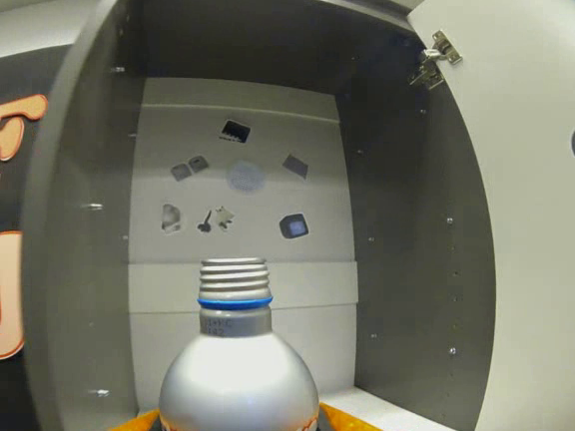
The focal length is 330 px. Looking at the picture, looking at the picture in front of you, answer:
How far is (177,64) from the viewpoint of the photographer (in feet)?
1.481

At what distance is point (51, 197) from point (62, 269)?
4.9 centimetres

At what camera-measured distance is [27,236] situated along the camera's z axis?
11.8 cm

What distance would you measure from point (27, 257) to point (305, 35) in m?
0.446

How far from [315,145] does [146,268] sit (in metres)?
0.370

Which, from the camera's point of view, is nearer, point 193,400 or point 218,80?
point 193,400

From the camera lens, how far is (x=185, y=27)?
34.3 cm

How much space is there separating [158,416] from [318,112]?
59.1 centimetres

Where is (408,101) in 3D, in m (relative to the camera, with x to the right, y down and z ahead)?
(0.170, -0.183, 0.396)

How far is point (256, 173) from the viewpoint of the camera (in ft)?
1.669

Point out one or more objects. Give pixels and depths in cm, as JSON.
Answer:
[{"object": "silver bottle", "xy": [240, 391], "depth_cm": 8.6}, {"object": "white shelf", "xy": [400, 422], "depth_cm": 29.8}]

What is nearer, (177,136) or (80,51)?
(80,51)

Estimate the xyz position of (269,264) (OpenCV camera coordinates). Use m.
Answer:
(-0.027, 0.082, 0.464)

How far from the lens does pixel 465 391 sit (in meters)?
0.254

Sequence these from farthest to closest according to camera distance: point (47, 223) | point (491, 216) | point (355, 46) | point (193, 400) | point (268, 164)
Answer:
point (268, 164), point (355, 46), point (491, 216), point (47, 223), point (193, 400)

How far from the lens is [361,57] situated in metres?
0.450

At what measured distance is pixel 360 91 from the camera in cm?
50.9

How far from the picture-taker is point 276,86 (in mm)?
555
